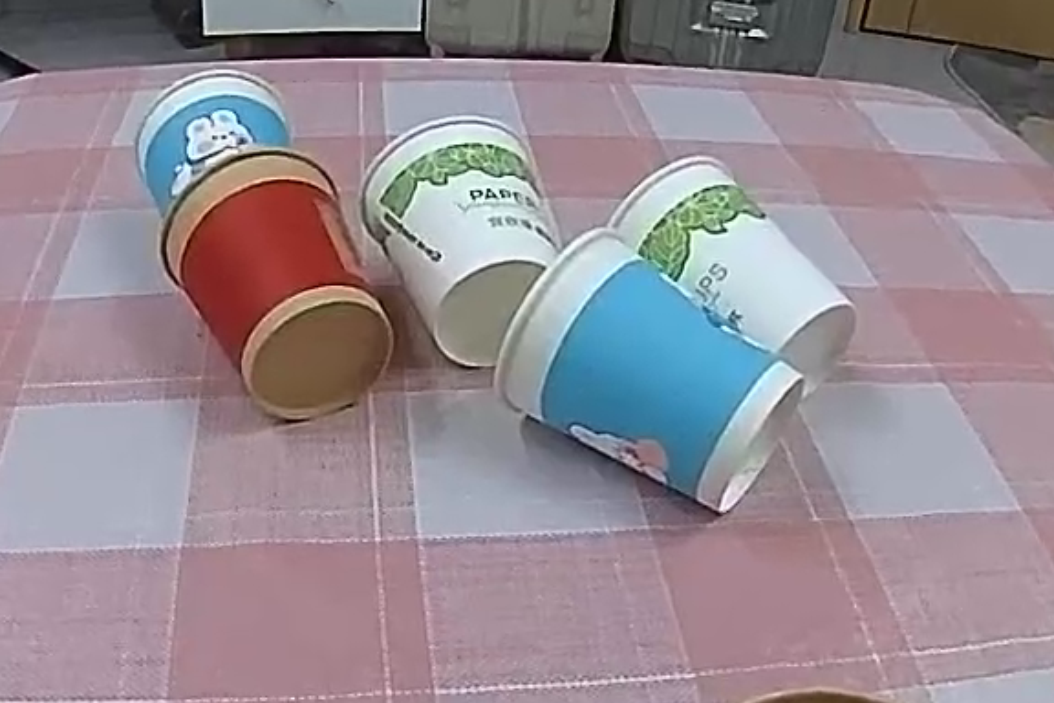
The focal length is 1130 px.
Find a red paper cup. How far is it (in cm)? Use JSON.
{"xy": [262, 253], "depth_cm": 37.8}
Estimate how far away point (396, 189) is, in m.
0.43
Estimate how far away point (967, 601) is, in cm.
36.3
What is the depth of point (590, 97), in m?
0.64
